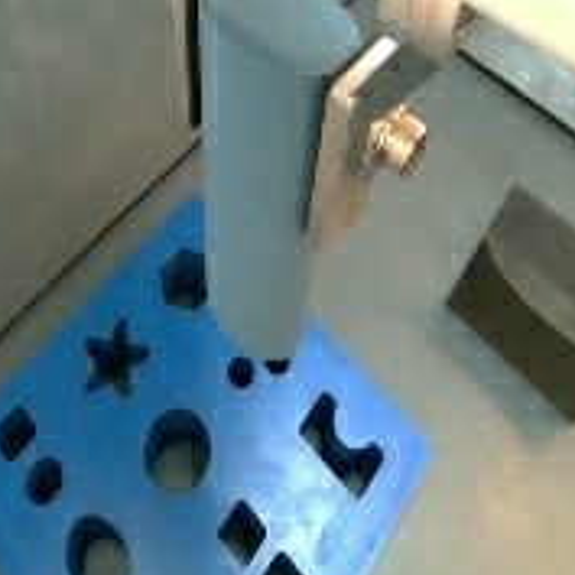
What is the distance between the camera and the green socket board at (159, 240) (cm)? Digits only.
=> Not visible.
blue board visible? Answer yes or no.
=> Yes.
